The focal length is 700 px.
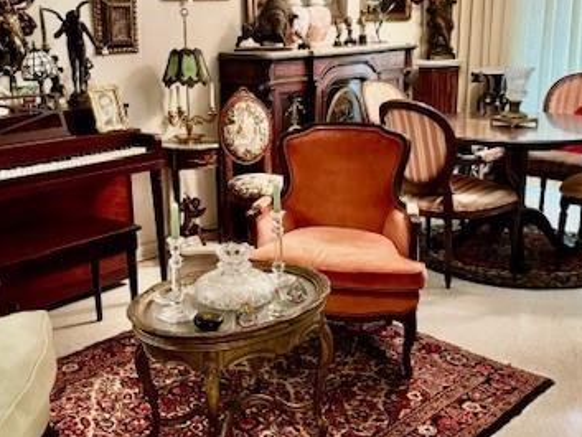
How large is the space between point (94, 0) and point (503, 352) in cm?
284

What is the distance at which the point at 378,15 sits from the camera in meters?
5.88

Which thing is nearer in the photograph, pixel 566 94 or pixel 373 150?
pixel 373 150

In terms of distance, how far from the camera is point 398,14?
6.14 metres

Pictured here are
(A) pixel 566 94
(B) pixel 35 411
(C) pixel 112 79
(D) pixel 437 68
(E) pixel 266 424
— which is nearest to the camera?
(B) pixel 35 411

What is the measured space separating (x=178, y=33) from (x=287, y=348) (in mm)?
2726

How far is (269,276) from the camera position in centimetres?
253

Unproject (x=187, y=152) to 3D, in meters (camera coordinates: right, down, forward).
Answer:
(-0.62, -0.39, 4.14)

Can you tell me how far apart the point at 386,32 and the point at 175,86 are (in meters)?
2.41

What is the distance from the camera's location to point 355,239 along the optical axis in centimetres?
322

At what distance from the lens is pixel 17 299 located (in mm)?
3573

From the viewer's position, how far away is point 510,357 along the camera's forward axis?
10.6 ft

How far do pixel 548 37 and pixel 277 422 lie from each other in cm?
441

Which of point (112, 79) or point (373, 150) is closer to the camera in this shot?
point (373, 150)

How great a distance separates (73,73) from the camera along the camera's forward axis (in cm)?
381

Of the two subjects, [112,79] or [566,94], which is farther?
[566,94]

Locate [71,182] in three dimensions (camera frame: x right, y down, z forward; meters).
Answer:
(-1.04, -0.17, 3.29)

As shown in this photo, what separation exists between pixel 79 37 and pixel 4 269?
4.44 ft

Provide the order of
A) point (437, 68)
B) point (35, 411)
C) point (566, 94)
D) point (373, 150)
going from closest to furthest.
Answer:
1. point (35, 411)
2. point (373, 150)
3. point (566, 94)
4. point (437, 68)

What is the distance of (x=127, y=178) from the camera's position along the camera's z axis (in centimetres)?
400

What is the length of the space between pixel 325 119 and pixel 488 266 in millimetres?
1488

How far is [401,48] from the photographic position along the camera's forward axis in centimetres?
551

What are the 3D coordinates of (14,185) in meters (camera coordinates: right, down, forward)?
(-1.24, -0.15, 3.07)
